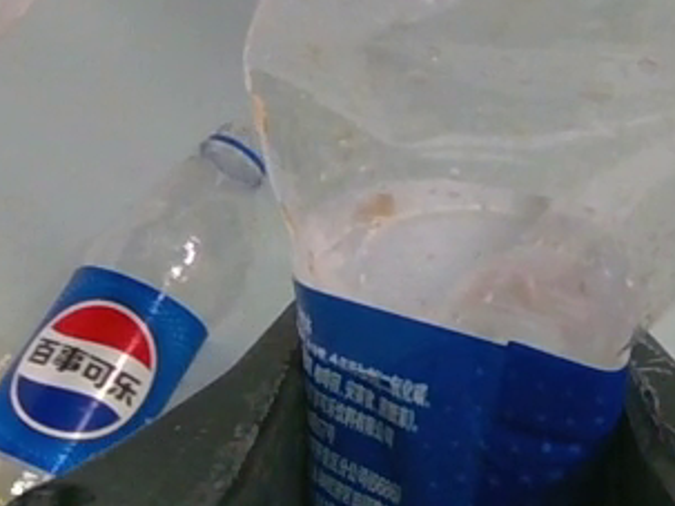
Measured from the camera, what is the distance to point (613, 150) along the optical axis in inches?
3.54

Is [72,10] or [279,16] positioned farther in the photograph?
[72,10]

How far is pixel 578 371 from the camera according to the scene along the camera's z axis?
3.65 inches

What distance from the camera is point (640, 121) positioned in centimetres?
8.9

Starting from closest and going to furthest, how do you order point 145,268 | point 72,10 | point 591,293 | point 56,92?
point 591,293 < point 145,268 < point 56,92 < point 72,10

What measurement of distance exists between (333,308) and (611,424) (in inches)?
1.23

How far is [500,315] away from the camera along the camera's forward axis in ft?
0.306

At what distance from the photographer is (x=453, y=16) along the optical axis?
95 millimetres

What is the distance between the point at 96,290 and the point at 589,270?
12.45 inches

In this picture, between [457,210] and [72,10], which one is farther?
[72,10]

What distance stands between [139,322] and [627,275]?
1.009 feet

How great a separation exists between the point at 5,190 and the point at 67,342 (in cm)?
19.5

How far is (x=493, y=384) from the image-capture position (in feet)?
0.308

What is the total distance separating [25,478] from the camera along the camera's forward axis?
1.175 ft

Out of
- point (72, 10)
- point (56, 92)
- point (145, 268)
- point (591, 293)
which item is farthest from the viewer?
point (72, 10)

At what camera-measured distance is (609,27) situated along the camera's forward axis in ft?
0.294

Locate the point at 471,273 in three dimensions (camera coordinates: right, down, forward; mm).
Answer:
(14, 2, 95)

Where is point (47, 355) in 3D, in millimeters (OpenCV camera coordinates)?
(-104, 37, 375)

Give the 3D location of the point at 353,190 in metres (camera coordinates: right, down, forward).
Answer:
(0.002, -0.007, 0.101)

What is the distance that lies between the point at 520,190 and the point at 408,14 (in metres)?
0.022

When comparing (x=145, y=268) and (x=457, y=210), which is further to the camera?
(x=145, y=268)

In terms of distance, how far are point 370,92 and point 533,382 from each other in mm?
34

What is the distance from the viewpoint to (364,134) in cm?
10.1
